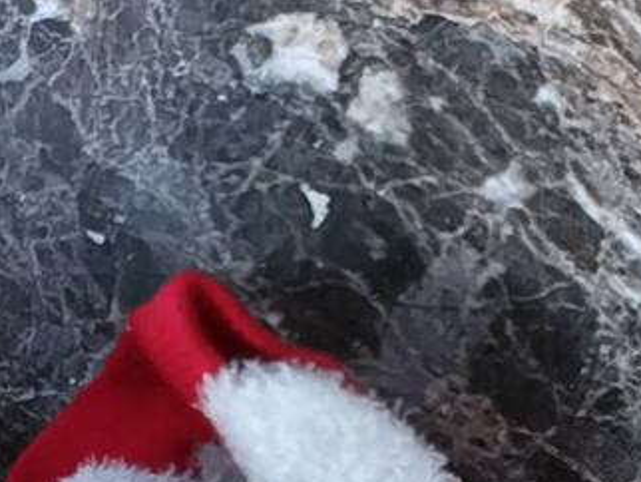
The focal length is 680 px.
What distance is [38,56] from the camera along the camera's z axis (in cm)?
10.8

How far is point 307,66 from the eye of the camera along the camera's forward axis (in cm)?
9.4

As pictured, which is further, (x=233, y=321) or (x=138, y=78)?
(x=138, y=78)

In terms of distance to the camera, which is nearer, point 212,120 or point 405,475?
point 405,475

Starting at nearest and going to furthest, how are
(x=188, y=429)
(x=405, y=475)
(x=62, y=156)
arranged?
(x=405, y=475) → (x=188, y=429) → (x=62, y=156)

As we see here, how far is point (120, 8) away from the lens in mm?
104

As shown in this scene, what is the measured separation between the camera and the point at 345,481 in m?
0.061

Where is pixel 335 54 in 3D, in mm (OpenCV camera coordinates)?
(2, -26, 93)

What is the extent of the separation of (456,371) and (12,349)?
7.2 centimetres

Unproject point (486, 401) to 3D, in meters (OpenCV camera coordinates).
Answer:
(0.022, 0.020, 0.085)

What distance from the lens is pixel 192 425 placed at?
8.2 centimetres

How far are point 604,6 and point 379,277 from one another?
4.8 centimetres

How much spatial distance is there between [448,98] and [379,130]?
0.010 m

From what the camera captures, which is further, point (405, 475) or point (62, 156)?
point (62, 156)

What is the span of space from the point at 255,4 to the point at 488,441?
0.070 metres

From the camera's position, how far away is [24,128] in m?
0.107

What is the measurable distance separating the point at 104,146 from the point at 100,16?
23 millimetres

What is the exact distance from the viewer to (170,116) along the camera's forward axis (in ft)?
0.327

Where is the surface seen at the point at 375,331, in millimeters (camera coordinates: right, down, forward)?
(7, 12, 89)

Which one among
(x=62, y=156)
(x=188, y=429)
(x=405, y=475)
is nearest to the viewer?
(x=405, y=475)

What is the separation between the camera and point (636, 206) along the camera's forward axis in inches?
3.20

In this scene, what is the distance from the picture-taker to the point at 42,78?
4.22 inches
